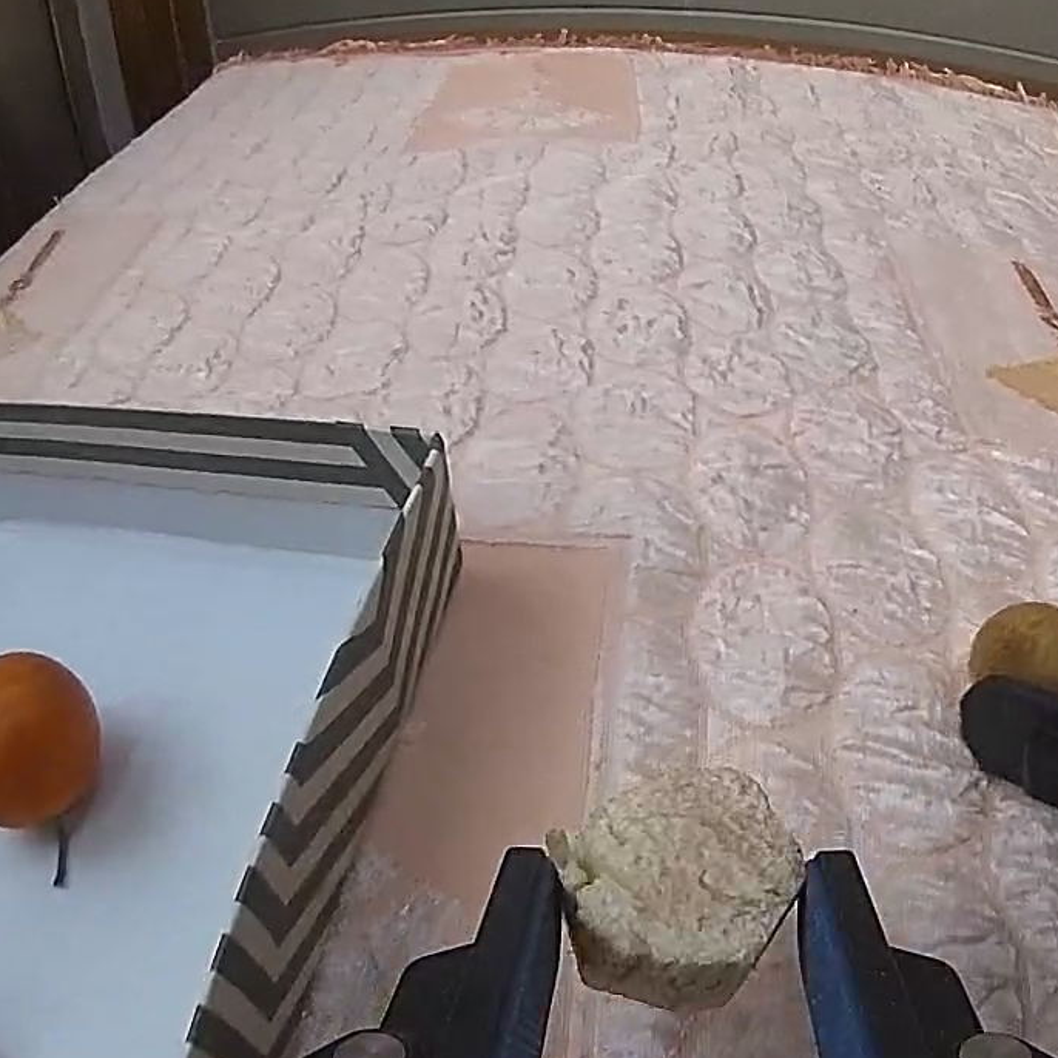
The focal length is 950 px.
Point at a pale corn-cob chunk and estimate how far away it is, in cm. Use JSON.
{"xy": [677, 903], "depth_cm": 11.3}
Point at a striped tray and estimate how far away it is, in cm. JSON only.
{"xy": [361, 716], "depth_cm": 14.9}
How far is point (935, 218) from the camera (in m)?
0.335
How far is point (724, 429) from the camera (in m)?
0.237
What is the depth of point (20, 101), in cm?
43.0
